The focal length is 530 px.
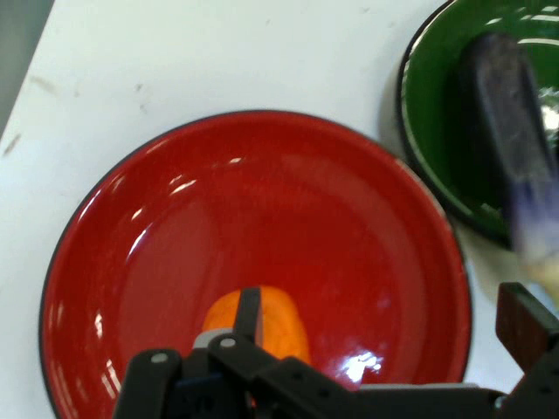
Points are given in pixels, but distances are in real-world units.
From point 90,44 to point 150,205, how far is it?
0.525 ft

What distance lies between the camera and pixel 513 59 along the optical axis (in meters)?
0.35

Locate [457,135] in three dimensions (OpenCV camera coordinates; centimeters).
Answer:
(12.3, -5.1, 36.9)

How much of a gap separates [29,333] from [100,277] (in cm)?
5.5

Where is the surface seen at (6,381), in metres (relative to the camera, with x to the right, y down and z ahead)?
(-0.165, 0.105, 0.321)

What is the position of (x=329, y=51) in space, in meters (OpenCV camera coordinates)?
(0.038, -0.123, 0.411)

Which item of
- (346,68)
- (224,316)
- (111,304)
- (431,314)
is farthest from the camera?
(346,68)

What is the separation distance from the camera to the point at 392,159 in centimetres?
33.2

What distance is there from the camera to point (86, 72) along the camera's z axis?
413 mm

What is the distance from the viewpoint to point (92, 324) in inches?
12.88

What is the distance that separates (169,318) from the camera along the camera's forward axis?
0.33 m

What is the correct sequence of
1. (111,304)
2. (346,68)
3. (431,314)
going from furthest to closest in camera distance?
(346,68) → (111,304) → (431,314)

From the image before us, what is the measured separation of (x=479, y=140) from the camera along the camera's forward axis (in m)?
0.33

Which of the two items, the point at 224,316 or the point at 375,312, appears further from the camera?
the point at 375,312

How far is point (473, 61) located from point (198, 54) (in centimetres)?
20.3

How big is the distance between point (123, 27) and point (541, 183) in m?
0.33

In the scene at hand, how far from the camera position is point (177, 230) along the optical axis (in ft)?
1.16

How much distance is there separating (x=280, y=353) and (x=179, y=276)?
102mm

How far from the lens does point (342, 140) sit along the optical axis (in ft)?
1.12

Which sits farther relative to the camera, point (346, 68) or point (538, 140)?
point (346, 68)

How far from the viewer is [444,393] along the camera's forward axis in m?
0.10

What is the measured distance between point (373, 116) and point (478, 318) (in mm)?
157

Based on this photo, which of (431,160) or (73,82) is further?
(73,82)
